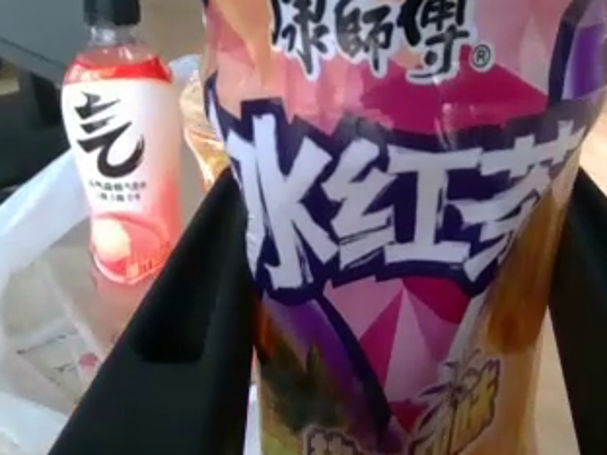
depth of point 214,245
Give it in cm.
About 10.2 centimetres.
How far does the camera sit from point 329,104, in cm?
About 7.4 centimetres.
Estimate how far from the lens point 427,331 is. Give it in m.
About 0.089 metres.
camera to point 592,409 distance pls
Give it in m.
About 0.090 metres.
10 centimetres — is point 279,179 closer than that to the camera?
Yes.
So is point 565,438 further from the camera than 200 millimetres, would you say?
Yes.
